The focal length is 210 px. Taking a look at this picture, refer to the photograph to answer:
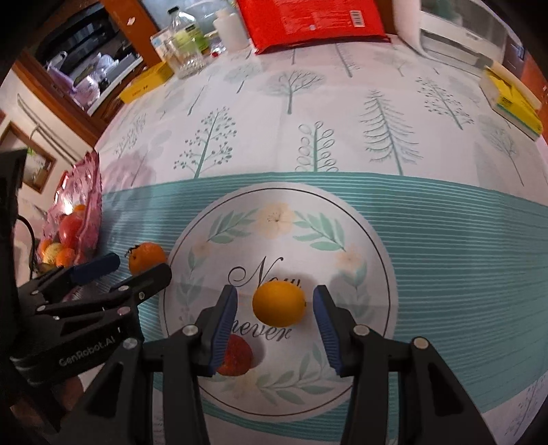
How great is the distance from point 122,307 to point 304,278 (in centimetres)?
12.1

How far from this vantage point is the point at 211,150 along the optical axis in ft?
0.730

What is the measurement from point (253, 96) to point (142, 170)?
19.2 centimetres

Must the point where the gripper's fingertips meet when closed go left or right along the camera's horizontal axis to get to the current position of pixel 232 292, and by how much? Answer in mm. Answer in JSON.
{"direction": "left", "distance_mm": 25}

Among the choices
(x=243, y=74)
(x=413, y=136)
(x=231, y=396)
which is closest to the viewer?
(x=231, y=396)

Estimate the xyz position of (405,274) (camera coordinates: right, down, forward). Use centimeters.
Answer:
(9.7, 2.9, 13.2)

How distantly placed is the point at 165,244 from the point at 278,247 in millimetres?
118

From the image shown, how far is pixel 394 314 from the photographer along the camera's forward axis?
12.5 cm

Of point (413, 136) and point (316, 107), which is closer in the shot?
point (413, 136)

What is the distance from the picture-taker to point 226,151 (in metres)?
0.215

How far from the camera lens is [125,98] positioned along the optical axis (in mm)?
407

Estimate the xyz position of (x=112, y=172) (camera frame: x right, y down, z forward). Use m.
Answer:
(-0.297, -0.116, 0.285)

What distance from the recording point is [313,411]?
0.370 ft

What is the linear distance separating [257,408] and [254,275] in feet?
0.364

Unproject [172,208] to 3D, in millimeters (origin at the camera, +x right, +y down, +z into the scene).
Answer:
(-110, -29, 206)

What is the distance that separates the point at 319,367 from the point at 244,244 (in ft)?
0.371

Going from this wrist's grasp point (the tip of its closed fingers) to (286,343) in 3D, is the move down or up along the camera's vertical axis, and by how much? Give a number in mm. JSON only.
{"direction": "down", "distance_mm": 41}

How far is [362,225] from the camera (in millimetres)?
153

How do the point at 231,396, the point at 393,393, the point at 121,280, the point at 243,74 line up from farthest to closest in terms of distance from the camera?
the point at 243,74, the point at 121,280, the point at 231,396, the point at 393,393

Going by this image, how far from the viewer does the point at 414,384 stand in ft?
0.151

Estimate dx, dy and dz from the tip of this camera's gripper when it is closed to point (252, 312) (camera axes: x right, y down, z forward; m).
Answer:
(-0.018, 0.022, 0.022)

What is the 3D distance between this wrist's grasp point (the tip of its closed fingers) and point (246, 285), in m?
0.038

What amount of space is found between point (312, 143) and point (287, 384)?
213 millimetres

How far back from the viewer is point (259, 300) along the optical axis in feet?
0.416

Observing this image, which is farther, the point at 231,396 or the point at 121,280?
the point at 121,280

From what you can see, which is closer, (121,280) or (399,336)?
(399,336)

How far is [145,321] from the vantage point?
170 millimetres
